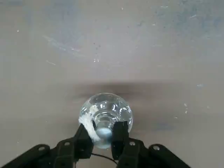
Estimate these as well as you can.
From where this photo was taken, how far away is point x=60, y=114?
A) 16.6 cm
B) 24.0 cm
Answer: B) 24.0 cm
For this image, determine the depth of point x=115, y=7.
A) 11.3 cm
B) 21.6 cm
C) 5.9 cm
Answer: B) 21.6 cm
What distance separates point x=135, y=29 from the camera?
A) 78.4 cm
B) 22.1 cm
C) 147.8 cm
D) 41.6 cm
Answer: B) 22.1 cm
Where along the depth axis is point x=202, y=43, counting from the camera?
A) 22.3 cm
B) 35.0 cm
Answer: A) 22.3 cm
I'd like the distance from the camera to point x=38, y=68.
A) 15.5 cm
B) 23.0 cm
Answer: B) 23.0 cm
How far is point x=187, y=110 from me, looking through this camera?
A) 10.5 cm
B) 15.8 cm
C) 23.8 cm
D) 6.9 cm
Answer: C) 23.8 cm
